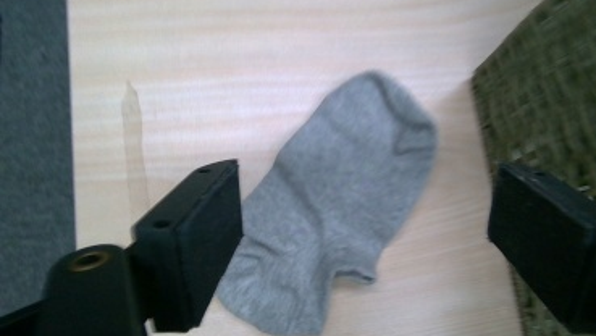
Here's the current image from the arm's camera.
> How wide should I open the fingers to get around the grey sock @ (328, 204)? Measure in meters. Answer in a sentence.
The estimated width of the grey sock @ (328, 204) is 0.076 m.
